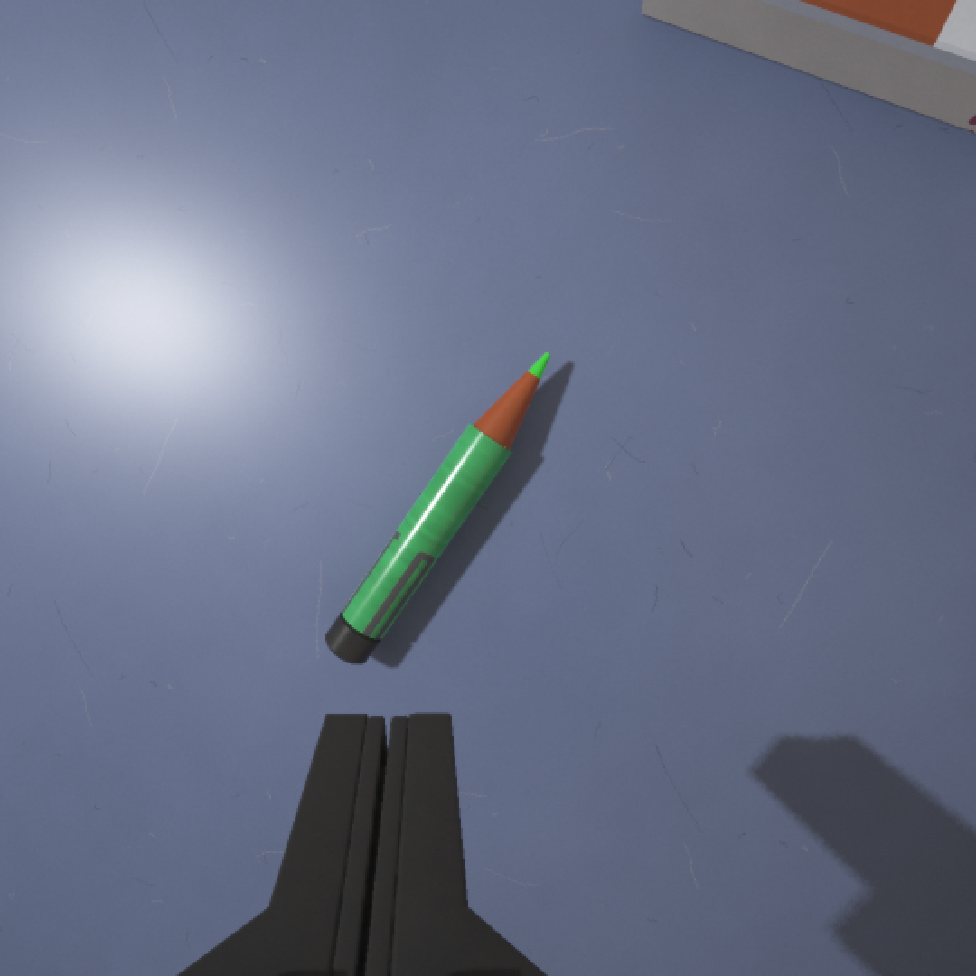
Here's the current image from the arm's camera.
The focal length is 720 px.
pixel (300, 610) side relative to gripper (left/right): Left.
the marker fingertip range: 7 cm.
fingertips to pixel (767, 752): 11 cm.
